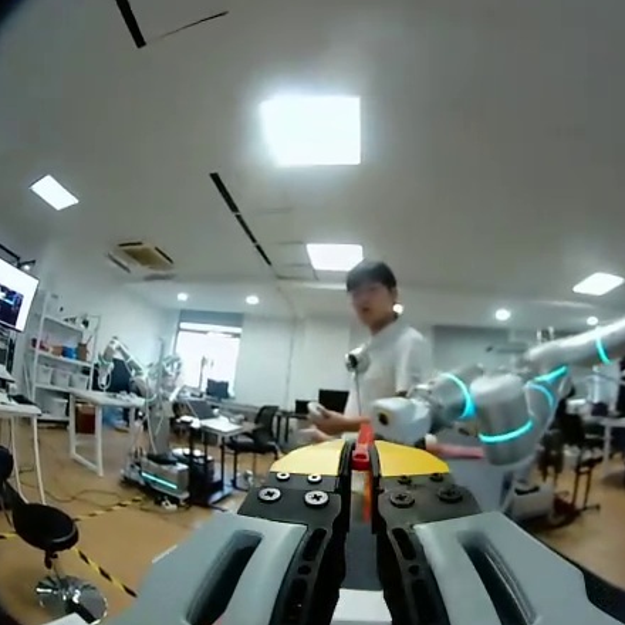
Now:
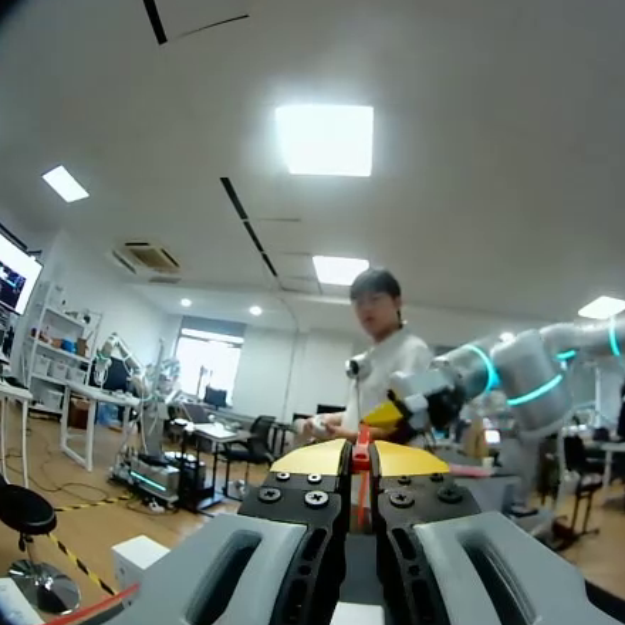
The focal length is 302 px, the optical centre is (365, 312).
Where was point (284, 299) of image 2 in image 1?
[280, 287]
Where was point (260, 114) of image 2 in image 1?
[247, 108]
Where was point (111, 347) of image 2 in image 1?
[112, 351]
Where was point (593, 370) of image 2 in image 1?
hidden
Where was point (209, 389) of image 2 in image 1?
[211, 382]
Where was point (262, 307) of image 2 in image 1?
[258, 296]
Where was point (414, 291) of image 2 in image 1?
[408, 273]
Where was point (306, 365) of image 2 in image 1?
[305, 351]
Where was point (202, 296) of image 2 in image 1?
[198, 289]
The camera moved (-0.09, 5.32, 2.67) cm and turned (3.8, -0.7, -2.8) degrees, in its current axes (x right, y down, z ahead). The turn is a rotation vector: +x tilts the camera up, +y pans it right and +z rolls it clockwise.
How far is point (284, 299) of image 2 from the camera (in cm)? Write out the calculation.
Match in image 1: (280, 287)
Lens distortion: small
With the camera's turn undone = (280, 287) rotated by (-3.8, 0.7, 2.8) degrees = (285, 303)
Shift in y = 303 − 299 = 4 px, too small to triangulate
Depth ≈ 412.0 cm
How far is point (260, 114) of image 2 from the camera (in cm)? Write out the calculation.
Match in image 1: (247, 108)
Lens distortion: too large to triangulate
Depth ≈ 146.5 cm
